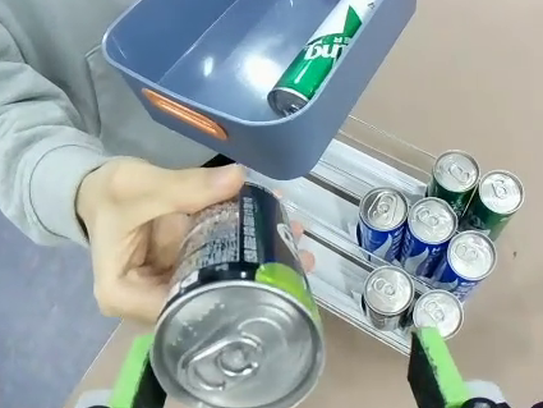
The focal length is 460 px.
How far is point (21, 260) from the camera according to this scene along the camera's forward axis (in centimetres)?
175.7

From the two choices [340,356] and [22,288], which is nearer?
[340,356]

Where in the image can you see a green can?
(320, 58)

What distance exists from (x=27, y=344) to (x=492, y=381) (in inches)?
66.57

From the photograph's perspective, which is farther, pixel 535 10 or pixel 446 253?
pixel 535 10

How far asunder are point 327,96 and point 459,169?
23.4cm

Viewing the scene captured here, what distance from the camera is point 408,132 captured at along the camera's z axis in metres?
0.655

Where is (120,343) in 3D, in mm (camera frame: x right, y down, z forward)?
(-214, 197, 609)

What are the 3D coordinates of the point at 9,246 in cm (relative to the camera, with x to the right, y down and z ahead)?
(-115.4, 18.8, 179.8)

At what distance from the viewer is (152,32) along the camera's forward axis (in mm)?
388

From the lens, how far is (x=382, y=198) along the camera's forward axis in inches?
18.79

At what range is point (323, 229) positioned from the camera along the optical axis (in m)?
0.615

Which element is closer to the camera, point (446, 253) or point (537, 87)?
point (446, 253)

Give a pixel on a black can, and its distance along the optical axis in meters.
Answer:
(239, 333), 0.138 meters

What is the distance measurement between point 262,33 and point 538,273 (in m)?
0.460

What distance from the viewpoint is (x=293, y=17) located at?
0.439 m

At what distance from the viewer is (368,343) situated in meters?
0.550

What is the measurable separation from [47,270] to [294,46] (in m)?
1.650

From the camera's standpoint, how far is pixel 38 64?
1.436 feet
